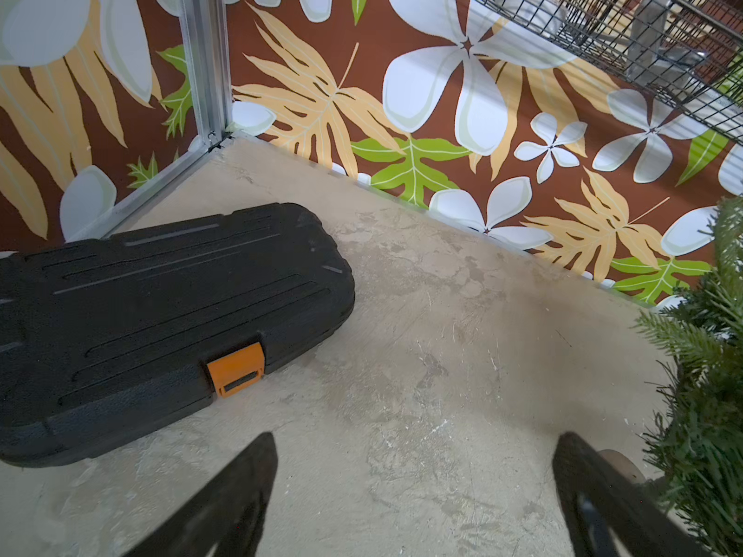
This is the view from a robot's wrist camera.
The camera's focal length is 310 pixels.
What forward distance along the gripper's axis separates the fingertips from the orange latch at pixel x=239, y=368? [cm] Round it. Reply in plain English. Looking down the gripper's axis, the fingertips are behind the orange latch at pixel x=239, y=368 by 12 centimeters.
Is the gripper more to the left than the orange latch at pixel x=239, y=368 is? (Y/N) N.
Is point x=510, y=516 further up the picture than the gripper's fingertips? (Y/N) N.
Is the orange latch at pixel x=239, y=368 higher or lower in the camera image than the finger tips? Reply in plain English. The orange latch at pixel x=239, y=368 is higher in the camera image.
